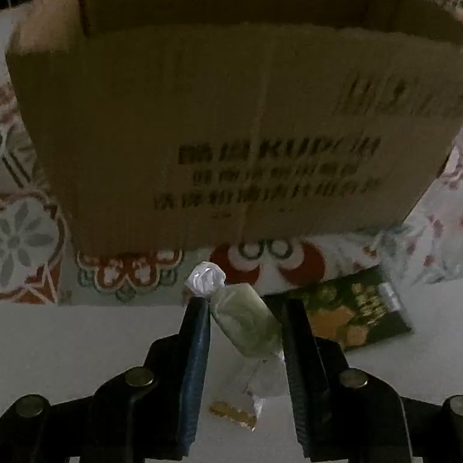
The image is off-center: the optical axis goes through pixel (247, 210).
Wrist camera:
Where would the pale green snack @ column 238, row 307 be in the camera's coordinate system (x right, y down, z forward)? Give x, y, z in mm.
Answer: [-2, 30, 119]
